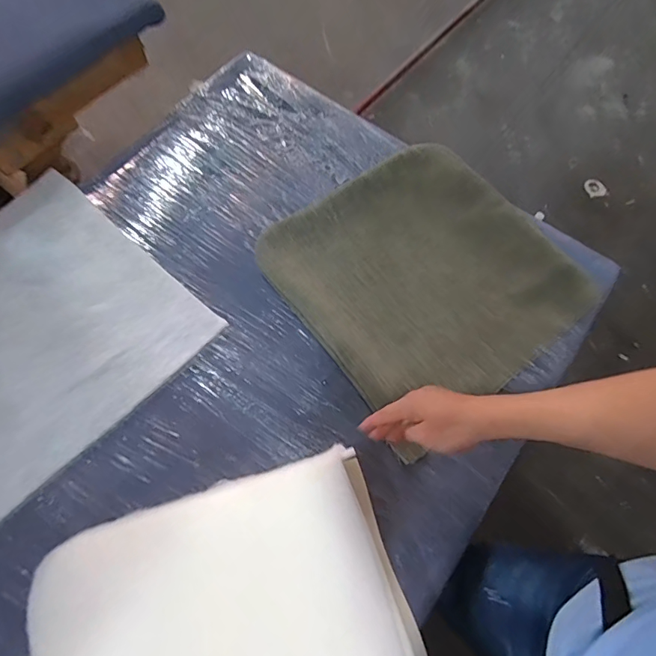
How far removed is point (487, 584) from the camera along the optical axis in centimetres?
56.0

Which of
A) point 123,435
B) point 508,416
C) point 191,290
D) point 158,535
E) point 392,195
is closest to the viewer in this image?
point 508,416

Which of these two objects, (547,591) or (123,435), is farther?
(123,435)

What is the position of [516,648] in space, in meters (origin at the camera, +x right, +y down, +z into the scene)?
(0.207, 0.352, 0.489)

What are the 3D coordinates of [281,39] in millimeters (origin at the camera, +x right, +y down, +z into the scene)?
(-206, -1271, 1958)

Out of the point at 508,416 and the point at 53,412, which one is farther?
the point at 53,412

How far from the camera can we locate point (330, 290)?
0.762 meters

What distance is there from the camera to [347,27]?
1917mm

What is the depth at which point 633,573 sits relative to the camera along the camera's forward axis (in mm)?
447

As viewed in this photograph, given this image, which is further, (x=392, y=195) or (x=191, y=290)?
(x=392, y=195)

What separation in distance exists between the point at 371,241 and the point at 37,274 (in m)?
0.569

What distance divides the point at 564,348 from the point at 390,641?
0.512m

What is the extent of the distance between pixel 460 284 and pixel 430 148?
0.276 meters

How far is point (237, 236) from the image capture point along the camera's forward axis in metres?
0.802

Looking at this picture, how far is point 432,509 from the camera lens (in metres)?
0.636

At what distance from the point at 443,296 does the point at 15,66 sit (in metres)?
0.857

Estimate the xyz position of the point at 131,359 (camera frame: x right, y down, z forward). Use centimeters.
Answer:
(-30.5, 4.8, 69.1)

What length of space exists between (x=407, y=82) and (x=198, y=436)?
176.7 centimetres

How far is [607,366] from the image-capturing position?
1.365m

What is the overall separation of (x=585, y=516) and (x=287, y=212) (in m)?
1.212

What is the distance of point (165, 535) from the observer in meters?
0.556

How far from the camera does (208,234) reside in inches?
31.61

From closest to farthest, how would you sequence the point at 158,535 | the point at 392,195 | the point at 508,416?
the point at 508,416 < the point at 158,535 < the point at 392,195
